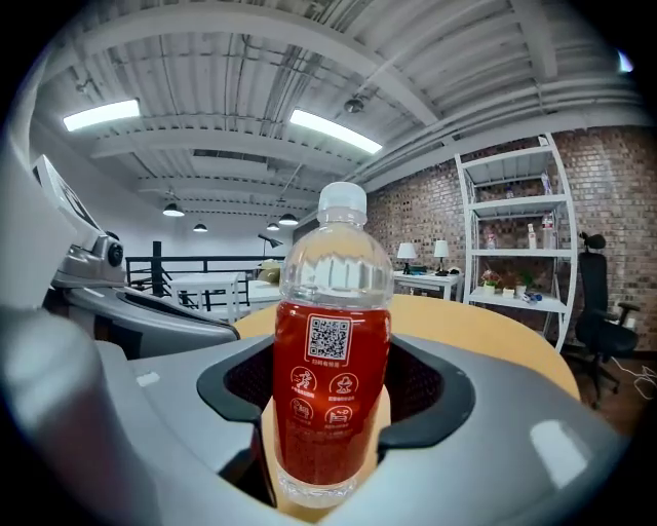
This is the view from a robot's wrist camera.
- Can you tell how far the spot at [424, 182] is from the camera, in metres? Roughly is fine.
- It's roughly 2.07m from the lens.
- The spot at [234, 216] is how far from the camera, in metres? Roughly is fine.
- I'd estimate 4.98m.
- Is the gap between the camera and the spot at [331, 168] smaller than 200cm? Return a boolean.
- False
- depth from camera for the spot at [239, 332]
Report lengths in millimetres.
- About 412mm from the camera.
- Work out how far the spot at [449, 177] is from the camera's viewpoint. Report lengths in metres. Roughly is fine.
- Somewhere near 1.72m.
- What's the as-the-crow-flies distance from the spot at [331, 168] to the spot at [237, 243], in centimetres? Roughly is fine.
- About 438cm apart.
